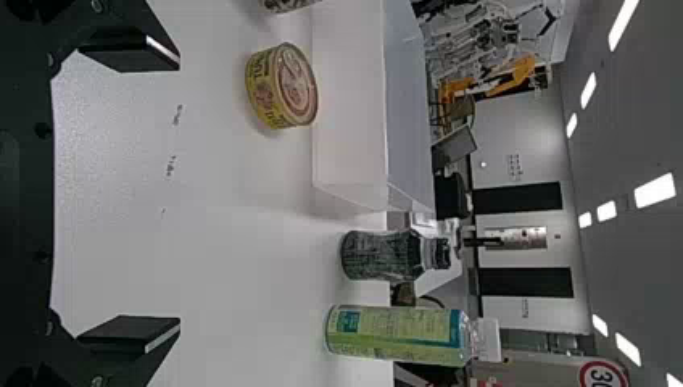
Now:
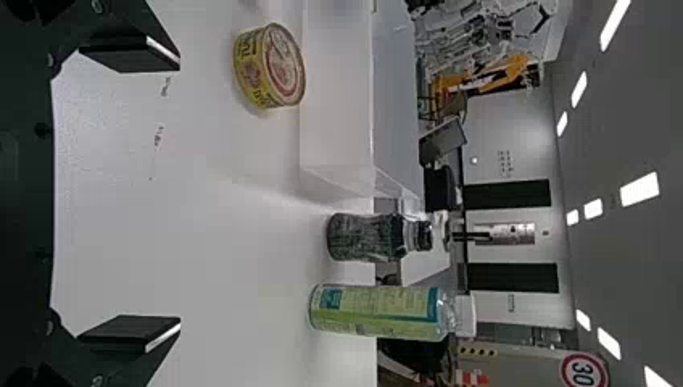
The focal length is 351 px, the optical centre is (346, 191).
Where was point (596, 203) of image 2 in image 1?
[610, 206]
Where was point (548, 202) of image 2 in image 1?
[559, 205]
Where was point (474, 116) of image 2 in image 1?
[482, 120]
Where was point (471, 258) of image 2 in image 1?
[482, 263]
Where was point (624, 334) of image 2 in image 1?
[644, 342]
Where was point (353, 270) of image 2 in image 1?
[369, 288]
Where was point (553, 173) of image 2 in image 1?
[564, 175]
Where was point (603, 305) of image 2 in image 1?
[619, 311]
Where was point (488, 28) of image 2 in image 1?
[494, 32]
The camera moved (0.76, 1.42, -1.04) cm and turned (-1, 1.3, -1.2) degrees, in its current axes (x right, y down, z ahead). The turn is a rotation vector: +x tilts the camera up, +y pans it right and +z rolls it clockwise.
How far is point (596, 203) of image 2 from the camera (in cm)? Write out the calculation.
In image 1: (610, 206)
Lens distortion: small
Corrected for the turn = (610, 206) rotated by (1, -1.3, 1.2) degrees = (597, 205)
Parallax in y = 205 - 203 = 2 px, too small to triangulate
Estimated depth ~ 590.6 cm
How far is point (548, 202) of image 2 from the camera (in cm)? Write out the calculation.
In image 1: (559, 205)
Lens distortion: small
Corrected for the turn = (559, 205) rotated by (1, -1.3, 1.2) degrees = (548, 203)
Parallax in y = 203 - 202 = 1 px, too small to triangulate
Estimated depth ~ 790.4 cm
